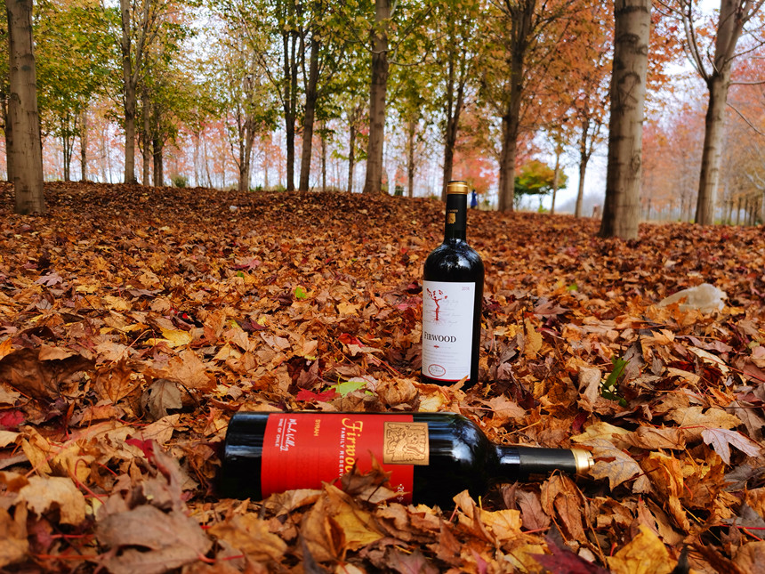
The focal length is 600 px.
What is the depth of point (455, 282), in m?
0.807
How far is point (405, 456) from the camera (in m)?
0.463
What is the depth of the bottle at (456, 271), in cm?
85.0
